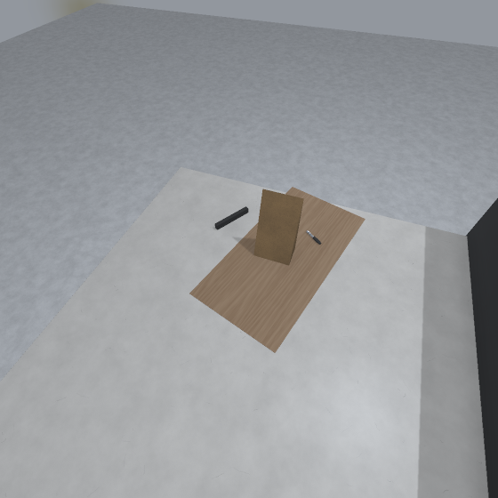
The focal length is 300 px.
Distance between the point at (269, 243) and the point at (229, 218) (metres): 0.172
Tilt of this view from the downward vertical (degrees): 38
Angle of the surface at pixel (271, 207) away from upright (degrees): 18
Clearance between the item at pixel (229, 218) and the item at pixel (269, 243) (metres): 0.109
